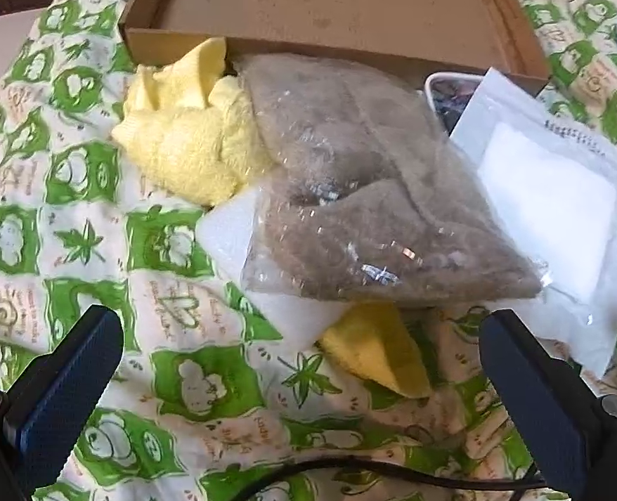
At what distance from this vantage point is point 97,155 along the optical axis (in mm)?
205

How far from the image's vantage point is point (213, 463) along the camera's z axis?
0.165 m

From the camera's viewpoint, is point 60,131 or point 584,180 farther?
point 60,131

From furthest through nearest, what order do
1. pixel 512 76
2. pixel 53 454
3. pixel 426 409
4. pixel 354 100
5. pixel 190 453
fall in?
pixel 512 76, pixel 354 100, pixel 426 409, pixel 190 453, pixel 53 454

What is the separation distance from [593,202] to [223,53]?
21.3cm

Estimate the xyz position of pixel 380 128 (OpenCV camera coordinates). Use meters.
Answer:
(0.033, -0.056, 0.192)

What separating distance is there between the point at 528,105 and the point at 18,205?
28.1 centimetres

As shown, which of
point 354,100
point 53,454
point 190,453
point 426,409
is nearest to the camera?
point 53,454

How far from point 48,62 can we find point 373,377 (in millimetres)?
287

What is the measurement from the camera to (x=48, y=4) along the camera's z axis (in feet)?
3.338

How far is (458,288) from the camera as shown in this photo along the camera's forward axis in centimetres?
13.6

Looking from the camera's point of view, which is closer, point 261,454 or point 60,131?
point 261,454

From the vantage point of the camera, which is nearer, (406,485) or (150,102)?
(406,485)

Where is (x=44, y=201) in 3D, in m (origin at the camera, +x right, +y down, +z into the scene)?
(-0.135, -0.022, 0.192)

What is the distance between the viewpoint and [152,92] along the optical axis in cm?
20.7

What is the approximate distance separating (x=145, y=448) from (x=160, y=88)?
0.580 ft

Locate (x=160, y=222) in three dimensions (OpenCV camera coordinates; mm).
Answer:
(-73, -13, 207)

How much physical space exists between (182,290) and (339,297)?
93 millimetres

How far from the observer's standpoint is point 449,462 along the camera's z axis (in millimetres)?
177

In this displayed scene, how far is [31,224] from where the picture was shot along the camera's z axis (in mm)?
188

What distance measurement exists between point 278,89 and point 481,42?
21.4 cm

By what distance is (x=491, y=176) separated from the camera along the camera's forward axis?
7.26 inches

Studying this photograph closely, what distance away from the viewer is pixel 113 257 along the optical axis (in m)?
0.194
